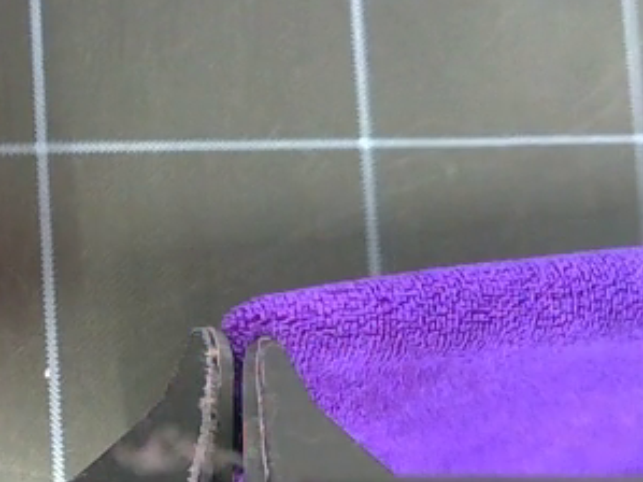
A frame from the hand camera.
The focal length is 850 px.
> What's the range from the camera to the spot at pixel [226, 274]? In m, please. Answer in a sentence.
The z-distance from the camera to the spot at pixel [226, 274] is 0.263 m.
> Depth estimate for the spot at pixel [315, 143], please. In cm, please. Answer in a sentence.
In this image, the depth of the spot at pixel [315, 143] is roughly 27.7 cm.
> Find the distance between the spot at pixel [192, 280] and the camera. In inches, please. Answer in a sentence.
In camera coordinates, the spot at pixel [192, 280] has a depth of 10.2 in.
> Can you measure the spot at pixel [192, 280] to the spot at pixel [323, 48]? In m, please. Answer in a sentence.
Measured point to point, the spot at pixel [192, 280] and the spot at pixel [323, 48] are 0.089 m apart.
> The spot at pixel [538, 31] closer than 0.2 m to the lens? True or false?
False
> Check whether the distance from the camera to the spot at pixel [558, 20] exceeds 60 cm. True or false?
False
